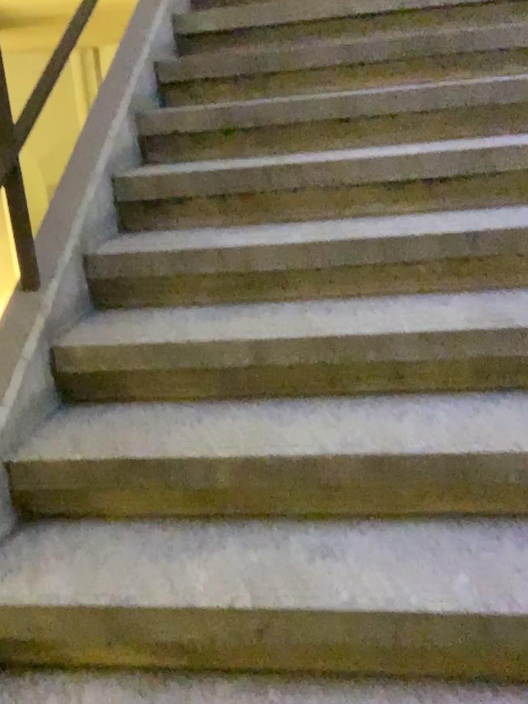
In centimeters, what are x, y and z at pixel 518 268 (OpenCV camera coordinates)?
(59, -19, 232)

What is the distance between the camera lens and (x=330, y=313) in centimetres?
220

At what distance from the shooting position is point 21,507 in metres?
2.02

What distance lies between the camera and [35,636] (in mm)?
1735

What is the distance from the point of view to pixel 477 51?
10.7ft

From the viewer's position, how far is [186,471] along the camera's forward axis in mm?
1930

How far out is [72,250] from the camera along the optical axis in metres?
2.50

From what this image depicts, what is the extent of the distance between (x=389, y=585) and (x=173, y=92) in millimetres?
2102

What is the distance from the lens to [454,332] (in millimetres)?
2130

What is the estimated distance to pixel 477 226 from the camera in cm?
246

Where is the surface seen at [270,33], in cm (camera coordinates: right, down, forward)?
(2, -113, 354)

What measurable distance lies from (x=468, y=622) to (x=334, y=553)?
0.88 feet

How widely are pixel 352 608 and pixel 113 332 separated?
3.03 ft

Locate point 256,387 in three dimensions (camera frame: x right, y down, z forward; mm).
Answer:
(-18, 81, 2199)

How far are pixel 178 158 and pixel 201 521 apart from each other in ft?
4.41

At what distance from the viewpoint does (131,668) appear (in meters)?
1.72

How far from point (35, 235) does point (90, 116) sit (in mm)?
588
